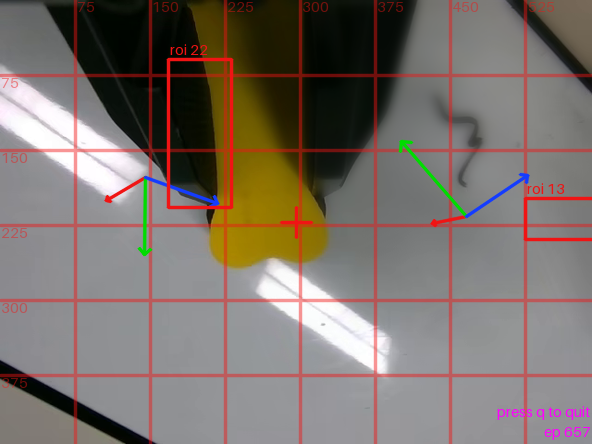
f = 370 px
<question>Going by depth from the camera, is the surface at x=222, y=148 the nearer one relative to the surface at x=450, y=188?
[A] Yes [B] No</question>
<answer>A</answer>
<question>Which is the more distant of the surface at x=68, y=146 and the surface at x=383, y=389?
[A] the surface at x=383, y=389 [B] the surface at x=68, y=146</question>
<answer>A</answer>
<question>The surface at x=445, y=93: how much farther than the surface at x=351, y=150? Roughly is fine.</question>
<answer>4cm.</answer>
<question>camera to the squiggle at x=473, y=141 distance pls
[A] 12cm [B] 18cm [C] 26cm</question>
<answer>A</answer>
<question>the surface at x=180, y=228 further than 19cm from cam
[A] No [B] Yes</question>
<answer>A</answer>
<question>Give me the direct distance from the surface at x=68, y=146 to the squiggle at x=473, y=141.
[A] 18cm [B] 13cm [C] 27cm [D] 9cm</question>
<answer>B</answer>
